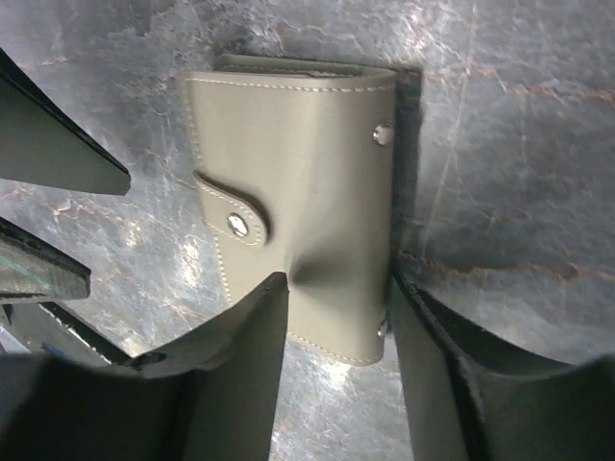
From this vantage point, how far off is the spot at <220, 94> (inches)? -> Approximately 5.4 inches.
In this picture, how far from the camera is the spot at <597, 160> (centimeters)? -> About 9.7 centimeters.
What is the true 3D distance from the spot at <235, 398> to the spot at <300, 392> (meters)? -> Estimated: 0.151 meters.
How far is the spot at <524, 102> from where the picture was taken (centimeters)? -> I'd say 10.2 centimeters.
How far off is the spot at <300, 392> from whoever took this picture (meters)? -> Close to 0.221 meters.
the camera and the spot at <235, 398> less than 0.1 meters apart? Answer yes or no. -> yes
